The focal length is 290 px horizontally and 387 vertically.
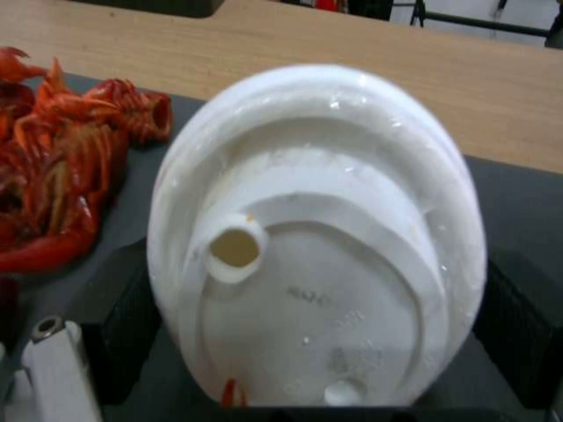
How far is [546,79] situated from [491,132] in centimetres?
14.6

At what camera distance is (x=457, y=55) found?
0.33m

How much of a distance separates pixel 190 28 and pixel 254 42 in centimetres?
8.2

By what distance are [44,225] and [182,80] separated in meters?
0.16

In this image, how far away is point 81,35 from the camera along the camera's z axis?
30.5 centimetres

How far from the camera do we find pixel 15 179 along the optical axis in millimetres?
138

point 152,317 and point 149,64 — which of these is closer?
point 152,317

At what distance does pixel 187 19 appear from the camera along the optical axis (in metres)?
0.35

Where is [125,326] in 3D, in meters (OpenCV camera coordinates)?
(-0.042, 0.023, 0.077)

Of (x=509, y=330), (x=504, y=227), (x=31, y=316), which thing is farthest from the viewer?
(x=504, y=227)

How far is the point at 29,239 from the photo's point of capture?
4.97 inches

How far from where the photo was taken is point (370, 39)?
1.147ft

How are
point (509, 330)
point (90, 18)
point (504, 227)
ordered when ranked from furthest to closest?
point (90, 18) → point (504, 227) → point (509, 330)

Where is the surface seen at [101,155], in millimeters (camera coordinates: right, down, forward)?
(-94, -22, 146)

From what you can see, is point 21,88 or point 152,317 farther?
point 21,88

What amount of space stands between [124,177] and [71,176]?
0.04 metres

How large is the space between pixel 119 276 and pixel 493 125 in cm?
29.0

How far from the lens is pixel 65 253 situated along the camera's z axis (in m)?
0.13

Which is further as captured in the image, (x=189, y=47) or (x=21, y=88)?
(x=189, y=47)

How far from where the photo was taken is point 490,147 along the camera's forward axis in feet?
0.73

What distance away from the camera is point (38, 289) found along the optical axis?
0.418 ft

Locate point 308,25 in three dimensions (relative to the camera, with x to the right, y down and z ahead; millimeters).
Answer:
(34, -182, 366)

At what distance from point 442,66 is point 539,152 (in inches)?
4.99
